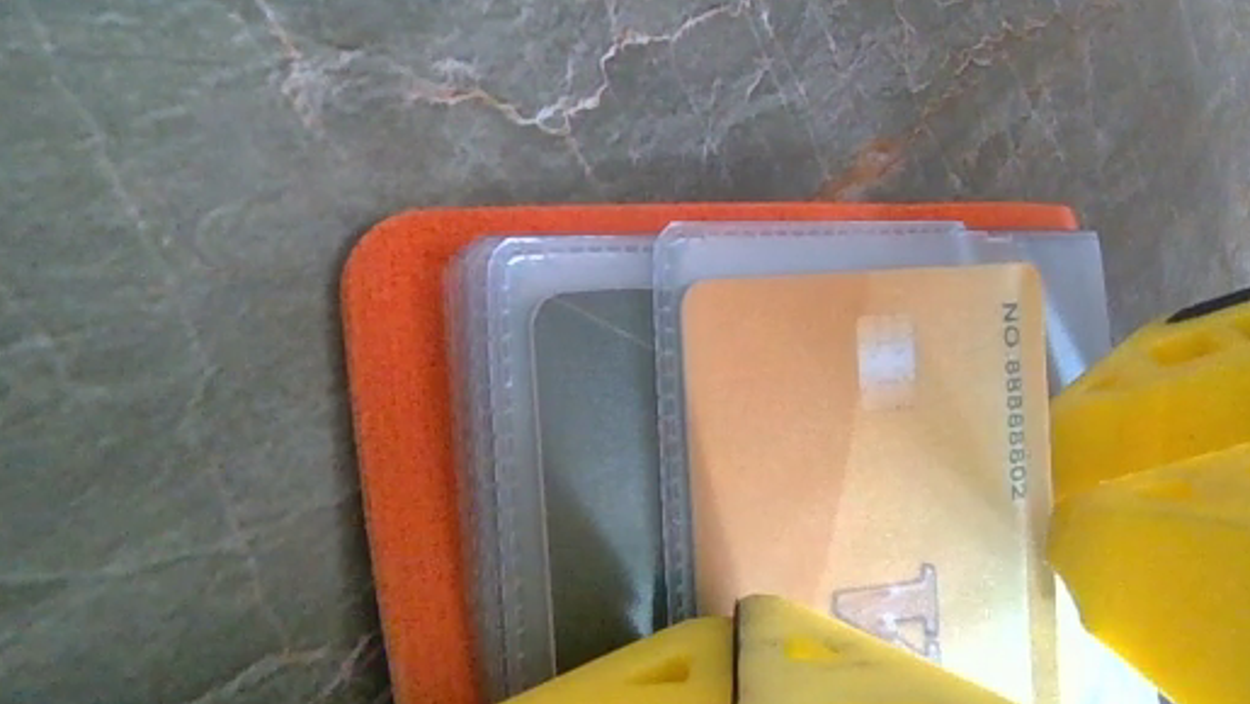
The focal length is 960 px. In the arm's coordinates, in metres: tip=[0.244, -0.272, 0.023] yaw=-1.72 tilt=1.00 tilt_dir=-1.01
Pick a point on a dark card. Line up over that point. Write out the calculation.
Dark card: pixel (593, 447)
Where the gripper would land: (648, 634)
Gap right in the picture ~ -0.016 m
Gap up in the picture ~ 0.020 m
Picture right, in the arm's axes = (cos(yaw), sin(yaw)) = (cos(-1.72), sin(-1.72)) = (-0.149, -0.989)
Picture up, in the arm's axes = (-sin(yaw), cos(yaw)) = (0.989, -0.149)
Move = gap right * picture right + gap up * picture up = -0.016 * (-0.149, -0.989) + 0.020 * (0.989, -0.149) = (0.022, 0.013) m
Goal = tip + move = (0.244, -0.272) + (0.022, 0.013) = (0.266, -0.259) m
Length of the move = sqrt(0.022**2 + 0.013**2) = 0.026 m
Lined up before moving (within 0.02 m)? 0.026 >= 0.02, so no
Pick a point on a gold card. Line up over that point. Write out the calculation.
Gold card: pixel (860, 447)
Where the gripper would land: (648, 634)
Gap right in the picture ~ 0.014 m
Gap up in the picture ~ 0.019 m
Picture right, in the arm's axes = (cos(yaw), sin(yaw)) = (cos(-1.72), sin(-1.72)) = (-0.149, -0.989)
Picture up, in the arm's axes = (-sin(yaw), cos(yaw)) = (0.989, -0.149)
Move = gap right * picture right + gap up * picture up = 0.014 * (-0.149, -0.989) + 0.019 * (0.989, -0.149) = (0.017, -0.017) m
Goal = tip + move = (0.244, -0.272) + (0.017, -0.017) = (0.261, -0.289) m
Length of the move = sqrt(0.017**2 + (-0.017)**2) = 0.024 m
Lined up before moving (within 0.02 m)? 0.024 >= 0.02, so no
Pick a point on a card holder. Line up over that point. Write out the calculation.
Card holder: pixel (406, 447)
Where the gripper would land: (648, 634)
Gap right in the picture ~ -0.031 m
Gap up in the picture ~ 0.021 m
Picture right, in the arm's axes = (cos(yaw), sin(yaw)) = (cos(-1.72), sin(-1.72)) = (-0.149, -0.989)
Picture up, in the arm's axes = (-sin(yaw), cos(yaw)) = (0.989, -0.149)
Move = gap right * picture right + gap up * picture up = -0.031 * (-0.149, -0.989) + 0.021 * (0.989, -0.149) = (0.025, 0.028) m
Goal = tip + move = (0.244, -0.272) + (0.025, 0.028) = (0.269, -0.244) m
Length of the move = sqrt(0.025**2 + 0.028**2) = 0.038 m
Lined up before moving (within 0.02 m)? 0.038 >= 0.02, so no
